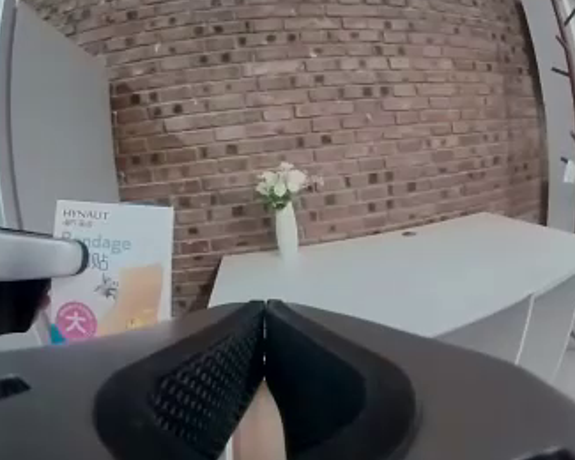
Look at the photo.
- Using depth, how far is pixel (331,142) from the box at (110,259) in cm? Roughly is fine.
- 93 centimeters
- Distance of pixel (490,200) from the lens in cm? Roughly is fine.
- 118 centimeters
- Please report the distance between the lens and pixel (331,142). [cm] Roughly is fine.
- 98 centimeters
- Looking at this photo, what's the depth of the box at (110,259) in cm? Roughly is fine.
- 17 centimeters
